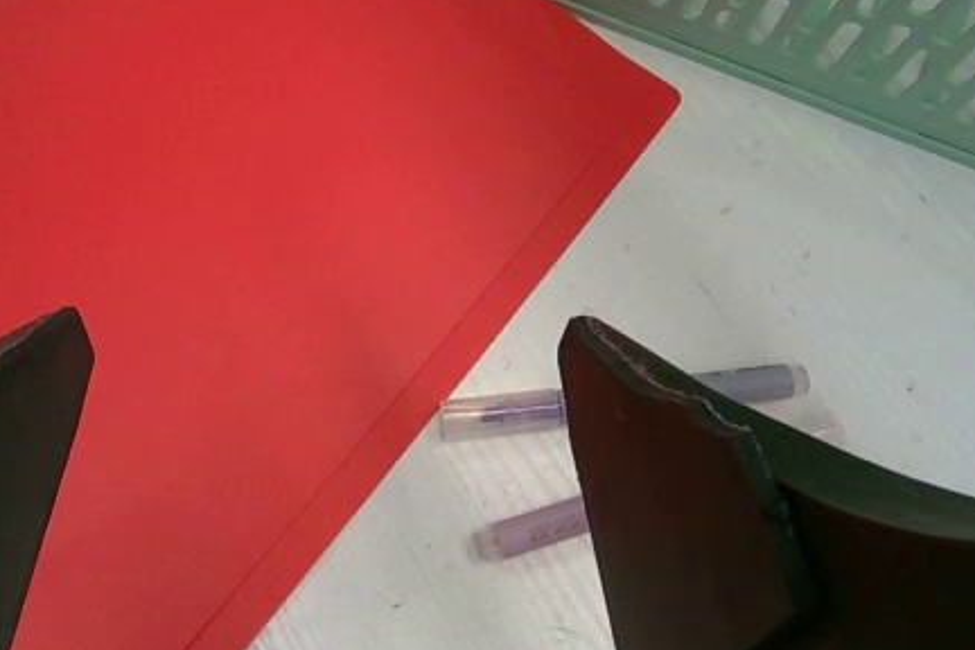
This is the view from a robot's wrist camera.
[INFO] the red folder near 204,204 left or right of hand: left
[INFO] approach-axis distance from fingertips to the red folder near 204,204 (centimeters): 12.9
